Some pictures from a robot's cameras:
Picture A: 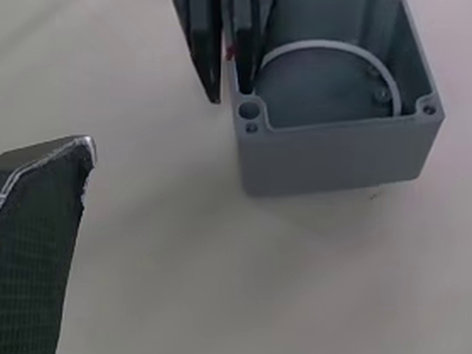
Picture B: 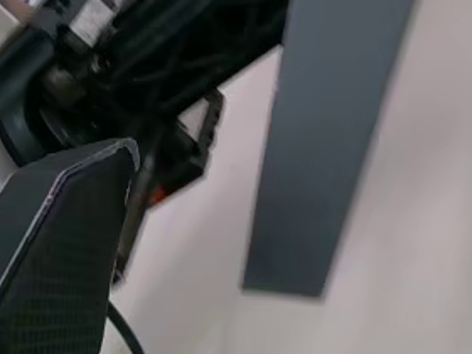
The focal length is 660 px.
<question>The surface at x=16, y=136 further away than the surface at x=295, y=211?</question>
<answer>Yes.</answer>
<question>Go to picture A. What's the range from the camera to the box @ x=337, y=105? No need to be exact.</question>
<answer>Roughly 0.22 meters.</answer>
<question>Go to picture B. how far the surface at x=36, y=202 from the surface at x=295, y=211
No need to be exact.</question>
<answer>Roughly 0.05 meters.</answer>
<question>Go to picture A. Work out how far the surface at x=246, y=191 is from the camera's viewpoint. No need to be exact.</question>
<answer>Roughly 0.25 meters.</answer>
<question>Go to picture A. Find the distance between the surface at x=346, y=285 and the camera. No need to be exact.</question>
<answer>Roughly 0.23 meters.</answer>
